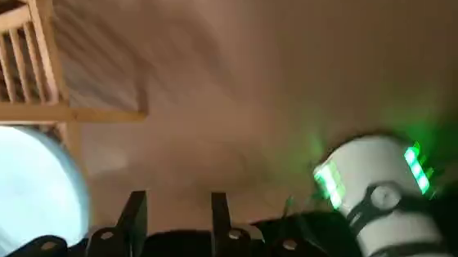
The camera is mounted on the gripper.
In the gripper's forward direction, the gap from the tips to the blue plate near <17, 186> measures 224 millimetres.
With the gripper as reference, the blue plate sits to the left.
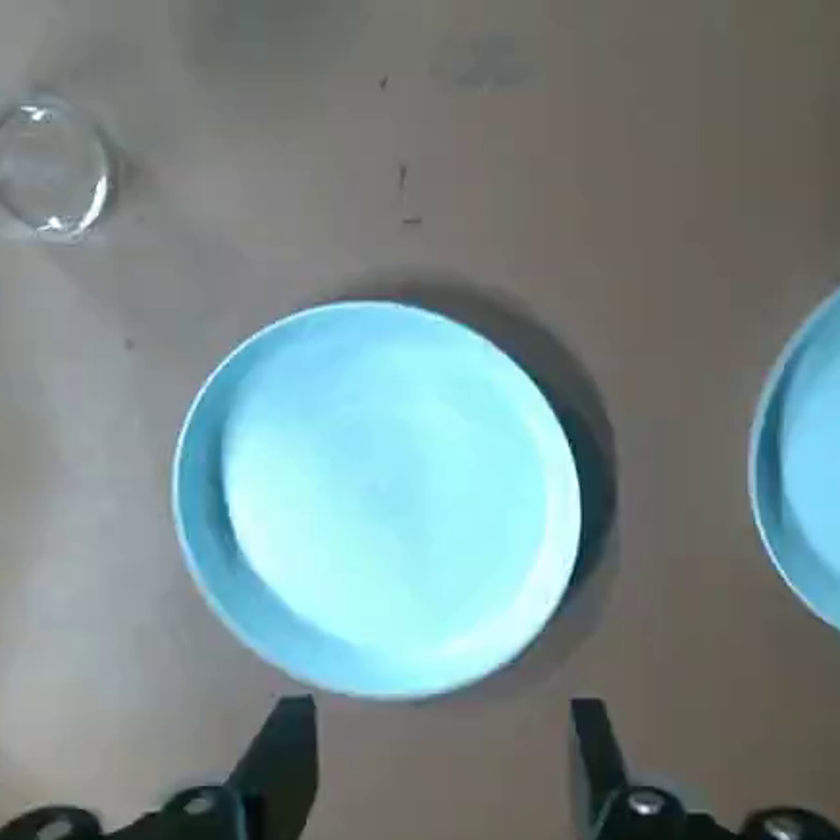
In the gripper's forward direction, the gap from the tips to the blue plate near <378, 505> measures 209 millimetres.
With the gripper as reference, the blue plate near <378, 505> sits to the left.
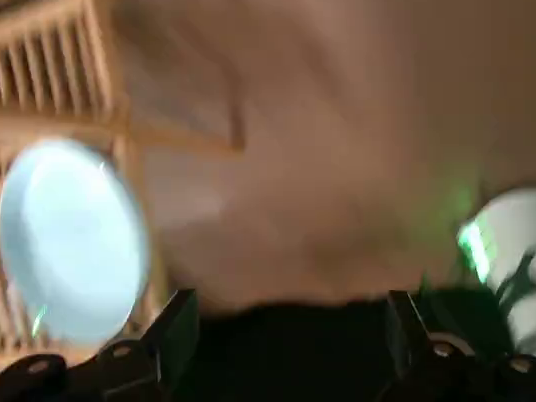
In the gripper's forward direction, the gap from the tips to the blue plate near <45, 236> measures 234 millimetres.
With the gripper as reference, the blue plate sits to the left.
